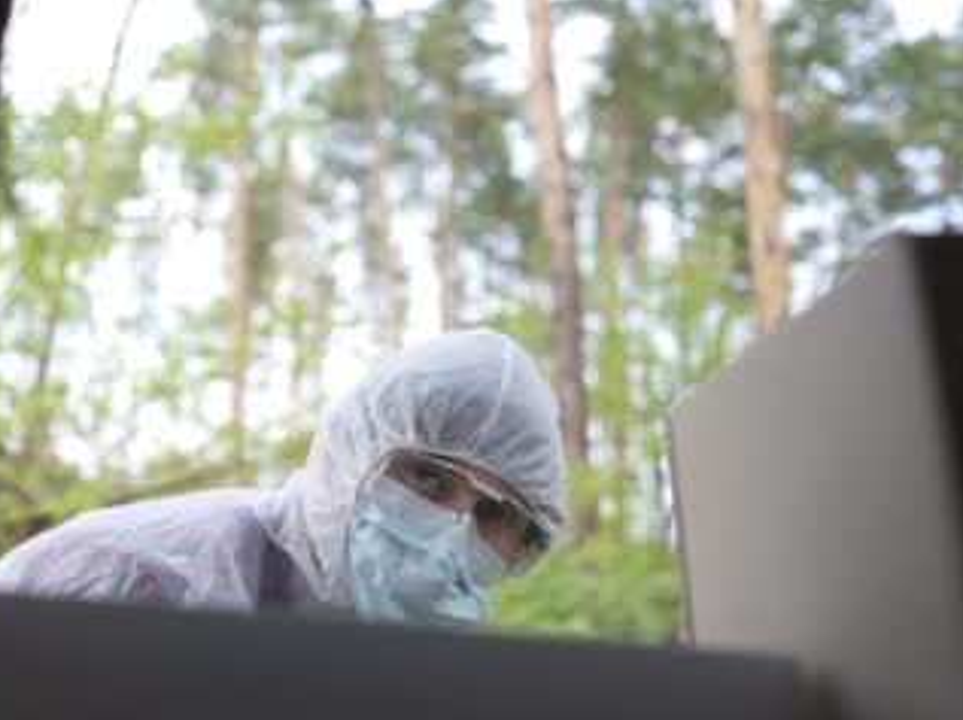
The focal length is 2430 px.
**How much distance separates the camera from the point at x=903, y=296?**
3.9ft.

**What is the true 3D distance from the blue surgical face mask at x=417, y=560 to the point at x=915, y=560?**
2.6ft.

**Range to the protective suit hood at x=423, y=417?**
6.9ft.

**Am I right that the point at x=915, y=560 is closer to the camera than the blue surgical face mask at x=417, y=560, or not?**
Yes.

